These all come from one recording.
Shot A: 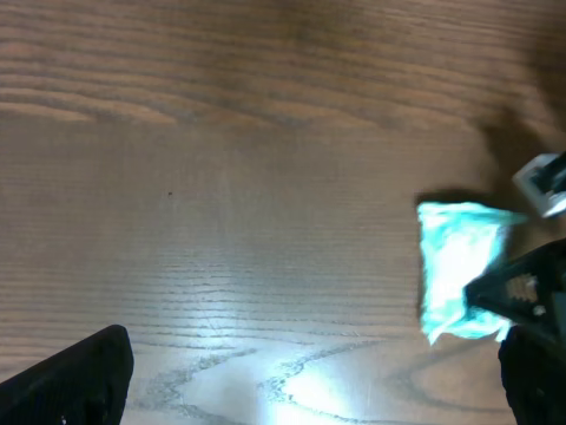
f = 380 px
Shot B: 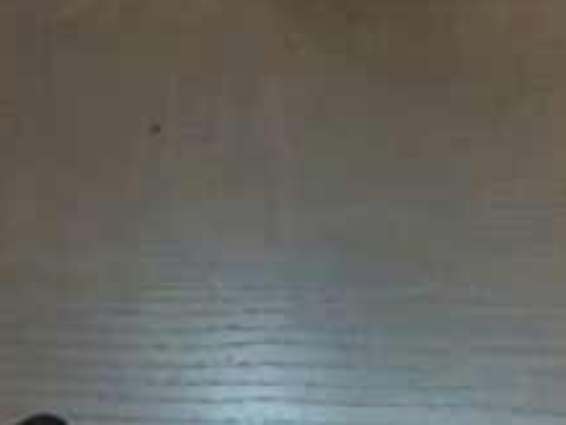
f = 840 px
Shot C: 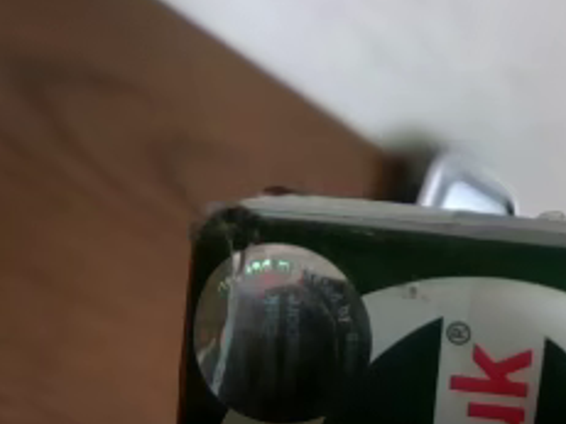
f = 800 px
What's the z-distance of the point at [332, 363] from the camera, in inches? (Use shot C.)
It's about 3.0 inches away.
